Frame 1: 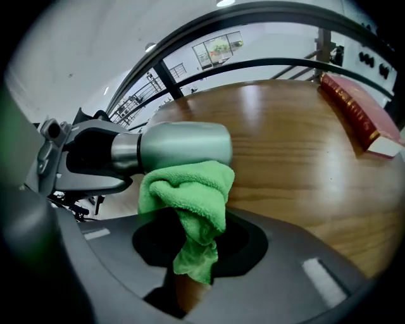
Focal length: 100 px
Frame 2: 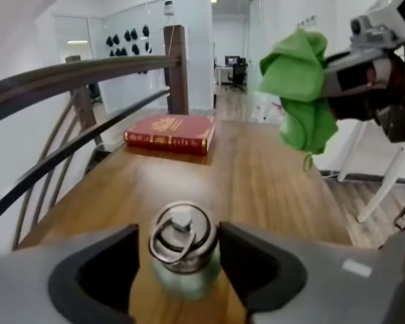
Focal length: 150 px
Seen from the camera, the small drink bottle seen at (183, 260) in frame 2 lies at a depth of 8 centimeters.
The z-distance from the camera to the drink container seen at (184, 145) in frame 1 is 8 centimeters.
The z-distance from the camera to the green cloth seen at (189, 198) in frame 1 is 7 centimeters.
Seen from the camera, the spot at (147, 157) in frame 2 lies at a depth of 40 centimeters.
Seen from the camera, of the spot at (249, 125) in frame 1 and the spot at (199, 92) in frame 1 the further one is the spot at (199, 92) in frame 1.
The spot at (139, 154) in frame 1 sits 8 centimeters from the camera.
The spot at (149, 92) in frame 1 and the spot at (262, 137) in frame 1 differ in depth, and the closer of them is the spot at (262, 137) in frame 1.
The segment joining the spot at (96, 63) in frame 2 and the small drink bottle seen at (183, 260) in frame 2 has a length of 56 centimeters.
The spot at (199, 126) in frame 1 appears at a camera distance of 9 centimeters.
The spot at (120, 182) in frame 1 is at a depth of 8 centimeters.
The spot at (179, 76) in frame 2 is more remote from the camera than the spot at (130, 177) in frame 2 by 80 centimeters.
